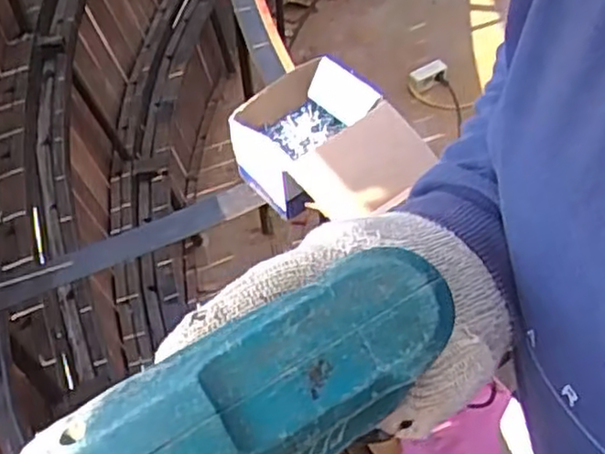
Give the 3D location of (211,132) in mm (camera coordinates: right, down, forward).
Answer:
(-246, -257, 1951)

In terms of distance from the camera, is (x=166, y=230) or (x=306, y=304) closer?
(x=306, y=304)

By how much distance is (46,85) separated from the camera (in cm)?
118.9

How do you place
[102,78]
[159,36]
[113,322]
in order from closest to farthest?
1. [113,322]
2. [102,78]
3. [159,36]

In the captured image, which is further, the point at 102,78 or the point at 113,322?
the point at 102,78

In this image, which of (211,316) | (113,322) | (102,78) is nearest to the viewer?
(211,316)

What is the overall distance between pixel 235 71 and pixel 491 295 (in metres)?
1.81

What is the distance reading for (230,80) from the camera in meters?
2.00

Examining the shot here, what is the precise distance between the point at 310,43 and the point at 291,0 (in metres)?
0.17

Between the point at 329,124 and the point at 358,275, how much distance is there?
0.48 m

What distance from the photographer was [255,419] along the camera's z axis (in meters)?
0.22

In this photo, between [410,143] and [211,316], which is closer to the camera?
[211,316]

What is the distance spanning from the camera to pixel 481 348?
29.1 cm

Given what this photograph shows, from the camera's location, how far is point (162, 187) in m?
1.48

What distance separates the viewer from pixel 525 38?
299 millimetres

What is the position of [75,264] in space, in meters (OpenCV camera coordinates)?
(-0.210, 0.034, 0.663)

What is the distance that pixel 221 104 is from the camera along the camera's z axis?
1.98 metres

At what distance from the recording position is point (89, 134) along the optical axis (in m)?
1.43

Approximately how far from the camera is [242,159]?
27.04 inches

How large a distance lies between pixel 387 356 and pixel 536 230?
97 mm

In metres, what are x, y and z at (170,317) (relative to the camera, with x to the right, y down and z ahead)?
(-0.239, 0.163, 1.301)

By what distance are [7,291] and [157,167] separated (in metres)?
0.86

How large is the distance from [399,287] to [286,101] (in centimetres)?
47.6
